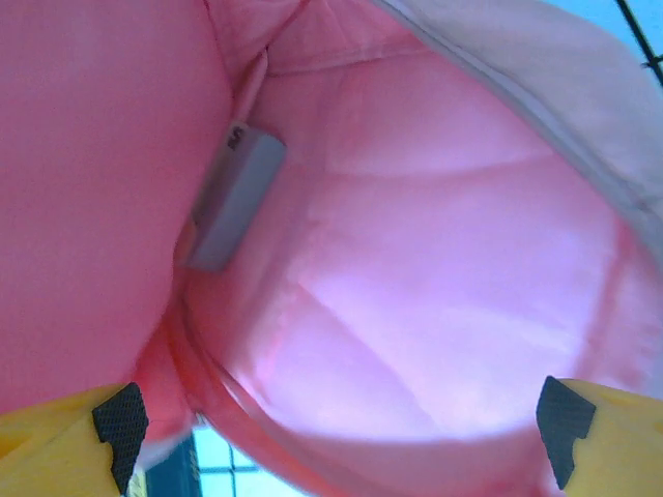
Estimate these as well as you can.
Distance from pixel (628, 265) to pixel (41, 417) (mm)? 265 mm
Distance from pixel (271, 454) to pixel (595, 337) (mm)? 230 mm
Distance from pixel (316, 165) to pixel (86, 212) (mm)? 166 mm
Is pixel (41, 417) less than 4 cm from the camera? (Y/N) N
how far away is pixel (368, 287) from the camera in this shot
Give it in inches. 11.6 in
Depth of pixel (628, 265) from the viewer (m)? 0.224 m
